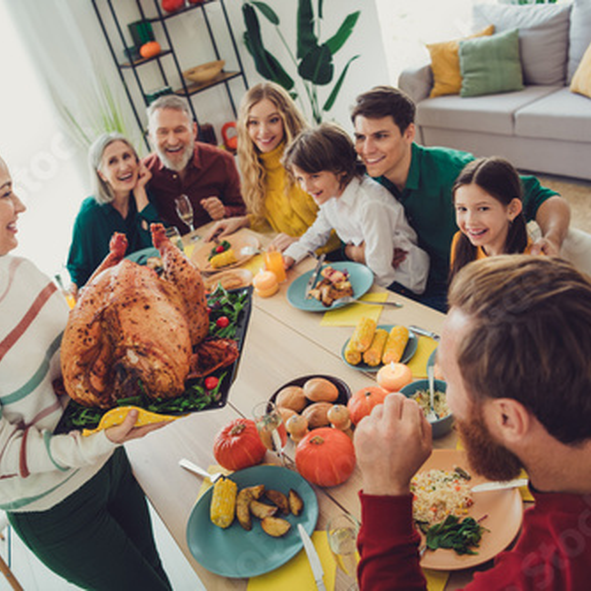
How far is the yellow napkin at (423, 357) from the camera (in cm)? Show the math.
Edges: (427, 337), (413, 378)
True span: about 12.5 cm
Apparent span = sqrt((427 - 413)^2 + (378 - 337)^2) = 43 px
Focal length: about 540 px
Distance from the camera = focal length * true span / apparent span = 540 * 12.5 / 43 = 157.0 cm
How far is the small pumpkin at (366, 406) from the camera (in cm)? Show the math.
Edges: (351, 423), (387, 391)
True span: about 12.0 cm
Apparent span = sqrt((387 - 351)^2 + (423 - 391)^2) = 48 px
Distance from the camera = focal length * true span / apparent span = 540 * 12.0 / 48 = 135.0 cm
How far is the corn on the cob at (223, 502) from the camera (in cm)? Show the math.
Edges: (225, 476), (221, 529)
True span: about 12.1 cm
Apparent span = sqrt((225 - 221)^2 + (529 - 476)^2) = 53 px
Distance from the camera = focal length * true span / apparent span = 540 * 12.1 / 53 = 123.3 cm
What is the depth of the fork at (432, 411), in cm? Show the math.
Edges: (428, 366), (432, 422)
True span: about 13.5 cm
Apparent span = sqrt((432 - 428)^2 + (422 - 366)^2) = 56 px
Distance from the camera = focal length * true span / apparent span = 540 * 13.5 / 56 = 130.2 cm
